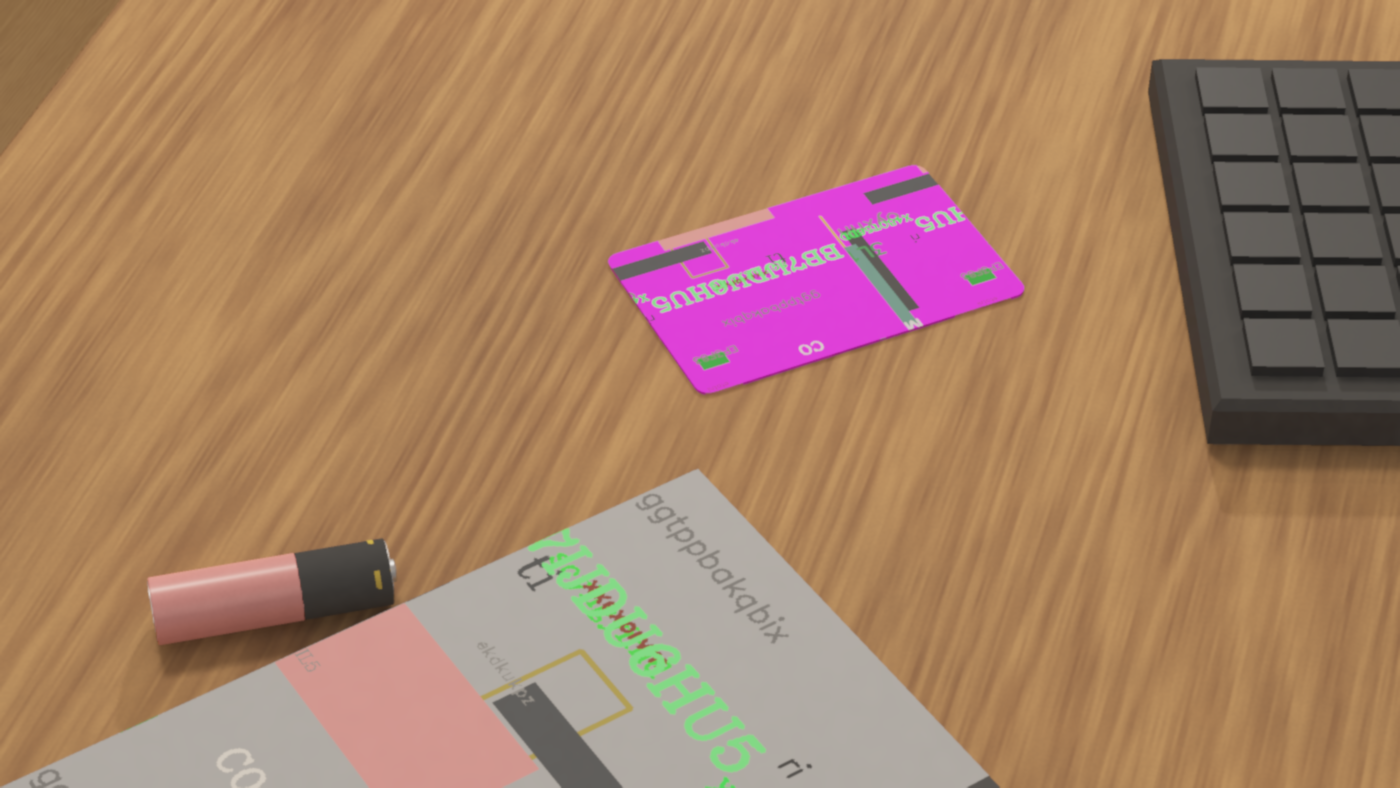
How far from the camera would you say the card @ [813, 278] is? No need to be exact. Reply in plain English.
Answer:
The camera sees the card @ [813, 278] at a depth of 73 centimetres.
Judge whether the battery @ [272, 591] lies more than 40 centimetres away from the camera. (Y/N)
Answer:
Y
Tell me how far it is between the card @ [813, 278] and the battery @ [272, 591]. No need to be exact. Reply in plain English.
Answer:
Measured in 3D, the distance from the card @ [813, 278] to the battery @ [272, 591] is 16 centimetres.
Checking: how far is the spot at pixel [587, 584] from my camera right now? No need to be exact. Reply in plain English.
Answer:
The z-distance from the camera to the spot at pixel [587, 584] is 61 centimetres.
